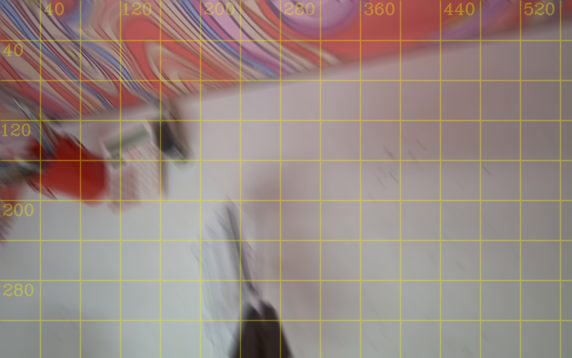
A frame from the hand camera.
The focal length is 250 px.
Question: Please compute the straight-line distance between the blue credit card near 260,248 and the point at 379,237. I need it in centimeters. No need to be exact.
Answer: ~15cm

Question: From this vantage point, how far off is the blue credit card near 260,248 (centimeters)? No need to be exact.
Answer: I'd say 35cm.

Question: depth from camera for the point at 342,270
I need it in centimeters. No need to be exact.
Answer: 32cm.

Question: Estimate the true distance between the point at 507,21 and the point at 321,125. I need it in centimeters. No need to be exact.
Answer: Best guess: 29cm.

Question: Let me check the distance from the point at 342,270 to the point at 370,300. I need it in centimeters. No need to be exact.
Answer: About 4cm, straight-line.

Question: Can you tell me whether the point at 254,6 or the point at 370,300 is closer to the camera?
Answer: The point at 370,300.

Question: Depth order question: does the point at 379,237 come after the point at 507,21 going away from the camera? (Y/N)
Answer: N

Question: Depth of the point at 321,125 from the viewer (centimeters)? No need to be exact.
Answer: I'd estimate 40cm.

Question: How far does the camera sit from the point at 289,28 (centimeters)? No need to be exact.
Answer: Estimated at 41cm.

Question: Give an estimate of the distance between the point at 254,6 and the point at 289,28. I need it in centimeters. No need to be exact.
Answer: Roughly 6cm in a straight line.

